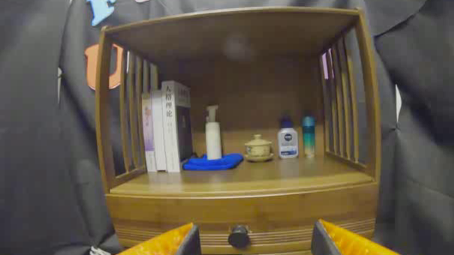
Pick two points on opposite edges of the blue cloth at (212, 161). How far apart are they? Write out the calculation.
True size ≈ 15.8 cm
Endpoints: (184, 163), (241, 160)
Size in the image = √((241 − 184)² + (163 − 160)²) = 57 px
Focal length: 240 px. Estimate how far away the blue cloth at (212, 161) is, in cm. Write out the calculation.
Distance from the camera = focal length × true size / size in the image = 240 × 15.8 / 57 = 66.5 cm
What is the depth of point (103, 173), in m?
0.400
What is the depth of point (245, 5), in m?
1.094
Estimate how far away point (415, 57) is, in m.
0.774
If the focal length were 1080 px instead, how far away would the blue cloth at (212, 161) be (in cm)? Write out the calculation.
Distance from the camera = focal length × true size / size in the image = 1080 × 15.8 / 57 = 299.4 cm
